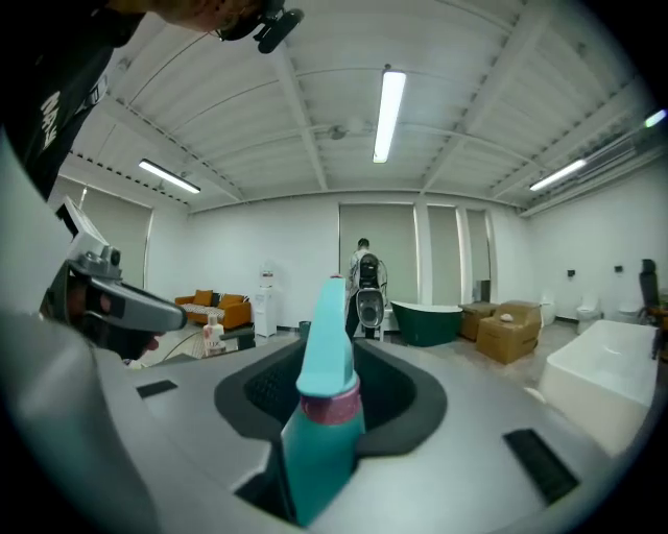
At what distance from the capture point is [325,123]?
59.70 inches

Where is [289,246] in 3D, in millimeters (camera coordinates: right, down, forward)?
(-886, -339, 2993)

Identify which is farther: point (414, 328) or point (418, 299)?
point (418, 299)

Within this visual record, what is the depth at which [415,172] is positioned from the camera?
94.68 inches

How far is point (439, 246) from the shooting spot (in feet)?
8.971

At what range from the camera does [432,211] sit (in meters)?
2.801

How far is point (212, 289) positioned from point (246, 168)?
2712mm

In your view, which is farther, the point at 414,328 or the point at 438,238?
the point at 438,238

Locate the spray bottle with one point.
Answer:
(317, 438)

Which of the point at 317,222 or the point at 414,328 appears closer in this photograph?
the point at 414,328

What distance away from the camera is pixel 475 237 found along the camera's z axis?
2.628m

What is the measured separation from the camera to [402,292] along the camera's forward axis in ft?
9.243

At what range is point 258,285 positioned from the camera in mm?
2974

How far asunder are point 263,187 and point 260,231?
0.924 m

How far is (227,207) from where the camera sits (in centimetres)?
323.5

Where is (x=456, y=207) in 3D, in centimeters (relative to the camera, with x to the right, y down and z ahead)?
(255.0, -119.8, 272.0)

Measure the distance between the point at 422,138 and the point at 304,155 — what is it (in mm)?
1718

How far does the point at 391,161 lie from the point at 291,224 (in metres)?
2.154
